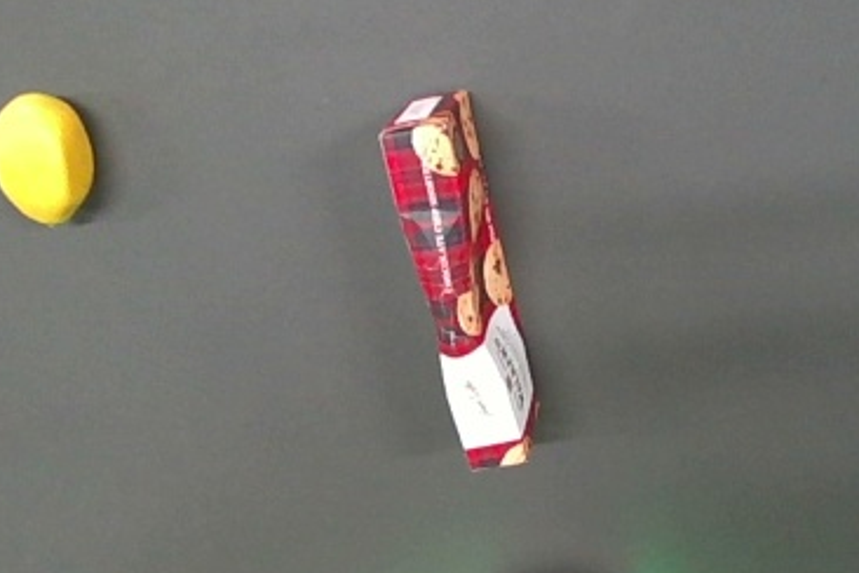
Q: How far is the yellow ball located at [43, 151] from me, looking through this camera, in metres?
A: 0.561 m
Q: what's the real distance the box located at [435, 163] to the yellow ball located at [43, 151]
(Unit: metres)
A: 0.250 m
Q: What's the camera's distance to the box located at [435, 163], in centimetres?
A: 52.3 cm
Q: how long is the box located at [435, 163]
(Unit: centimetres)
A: 23.5 cm
